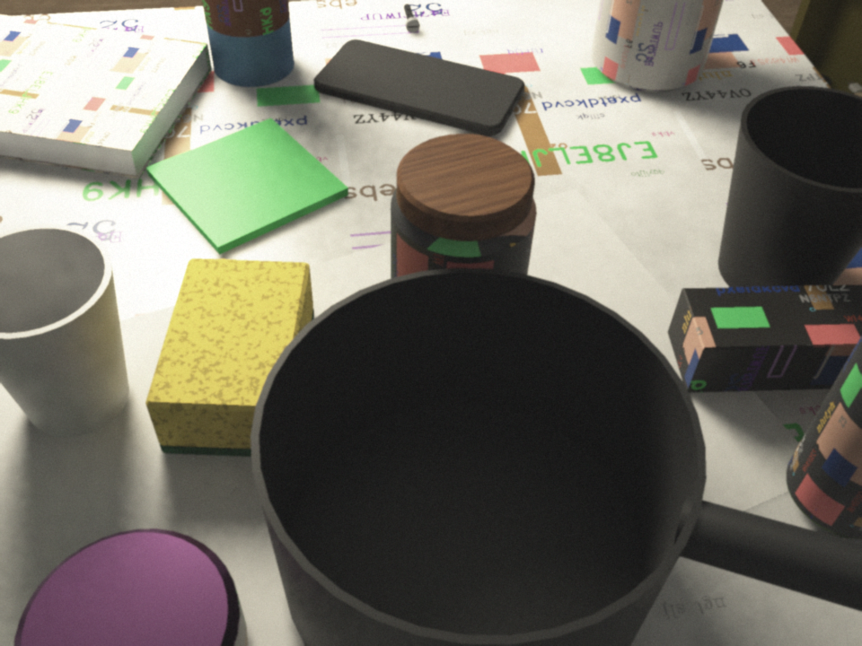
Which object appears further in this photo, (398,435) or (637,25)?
(637,25)

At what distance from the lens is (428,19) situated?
727 mm

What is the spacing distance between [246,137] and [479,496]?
0.31m

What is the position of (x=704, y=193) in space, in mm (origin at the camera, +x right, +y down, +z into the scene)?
(178, -84, 588)

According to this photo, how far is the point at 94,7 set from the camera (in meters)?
2.15

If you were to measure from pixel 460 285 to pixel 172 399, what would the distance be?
0.464 feet

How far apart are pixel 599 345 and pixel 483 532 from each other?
0.329ft

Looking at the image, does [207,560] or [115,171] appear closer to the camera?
[207,560]

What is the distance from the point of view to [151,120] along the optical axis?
1.923 feet

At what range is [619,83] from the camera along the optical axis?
2.192 feet

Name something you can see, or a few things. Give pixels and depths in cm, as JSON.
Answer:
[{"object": "bolt", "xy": [411, 20], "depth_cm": 70.3}, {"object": "tile", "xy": [246, 184], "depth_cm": 57.1}]

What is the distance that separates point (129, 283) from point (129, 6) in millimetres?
1873

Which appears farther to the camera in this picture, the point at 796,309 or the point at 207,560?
the point at 796,309

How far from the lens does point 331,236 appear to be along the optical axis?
550 mm

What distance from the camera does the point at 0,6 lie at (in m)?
2.14

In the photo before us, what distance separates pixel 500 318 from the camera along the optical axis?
0.41 m

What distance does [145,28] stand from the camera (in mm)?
705

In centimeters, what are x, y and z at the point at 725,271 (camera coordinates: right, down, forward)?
(17.2, -3.0, 52.9)
